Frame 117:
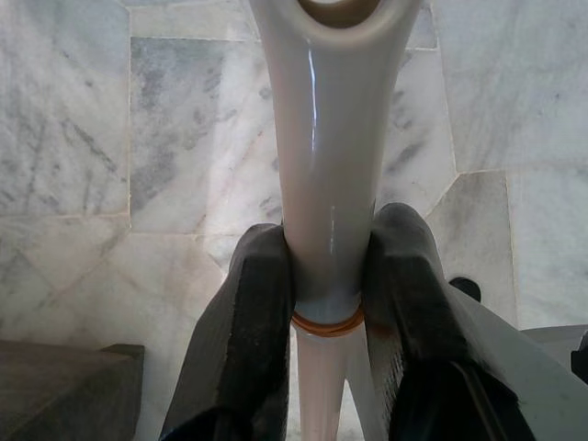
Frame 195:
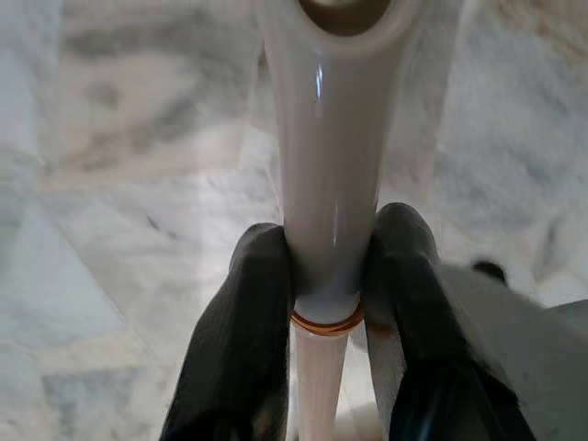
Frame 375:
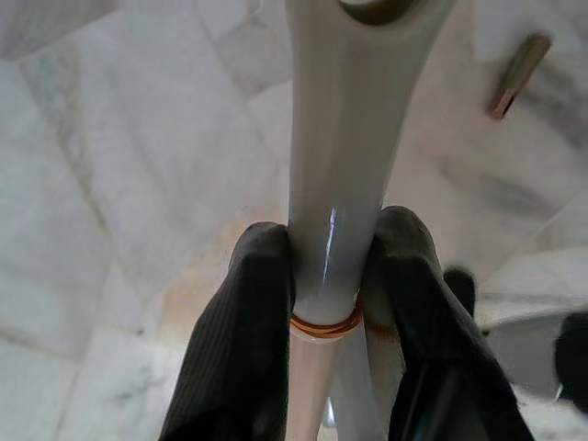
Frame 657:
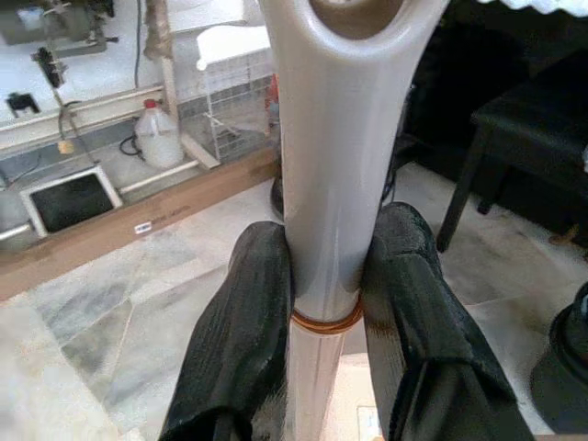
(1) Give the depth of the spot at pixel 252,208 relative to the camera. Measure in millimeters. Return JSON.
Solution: {"value_mm": 1246}
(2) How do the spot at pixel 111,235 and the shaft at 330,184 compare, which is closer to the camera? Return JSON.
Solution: {"value": "shaft at 330,184"}
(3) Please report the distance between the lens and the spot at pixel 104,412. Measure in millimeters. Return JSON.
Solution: {"value_mm": 787}
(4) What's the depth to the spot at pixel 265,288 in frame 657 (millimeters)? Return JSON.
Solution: {"value_mm": 72}
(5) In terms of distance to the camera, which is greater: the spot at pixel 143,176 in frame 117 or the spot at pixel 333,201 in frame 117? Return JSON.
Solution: {"value": "spot at pixel 143,176 in frame 117"}
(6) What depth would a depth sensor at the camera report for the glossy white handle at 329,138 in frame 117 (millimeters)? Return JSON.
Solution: {"value_mm": 65}
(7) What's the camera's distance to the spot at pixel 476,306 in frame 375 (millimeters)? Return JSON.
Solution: {"value_mm": 651}
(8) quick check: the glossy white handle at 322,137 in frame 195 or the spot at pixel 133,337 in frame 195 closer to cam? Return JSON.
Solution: {"value": "glossy white handle at 322,137 in frame 195"}
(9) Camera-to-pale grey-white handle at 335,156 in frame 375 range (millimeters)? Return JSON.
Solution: {"value_mm": 69}
